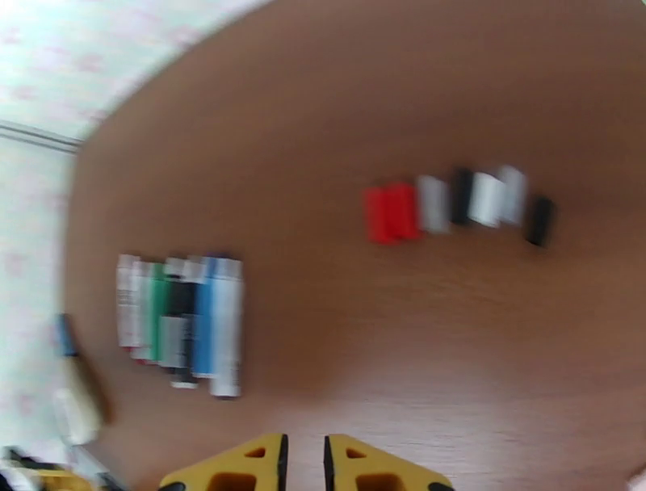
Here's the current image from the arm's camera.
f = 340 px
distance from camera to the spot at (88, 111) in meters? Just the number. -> 0.55
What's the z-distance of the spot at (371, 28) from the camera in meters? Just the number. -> 0.26
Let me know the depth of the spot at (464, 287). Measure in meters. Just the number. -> 0.22
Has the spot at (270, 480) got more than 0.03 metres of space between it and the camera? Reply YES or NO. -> YES
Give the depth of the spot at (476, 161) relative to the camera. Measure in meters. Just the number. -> 0.22
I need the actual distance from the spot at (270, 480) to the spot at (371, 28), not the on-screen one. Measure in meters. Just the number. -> 0.35
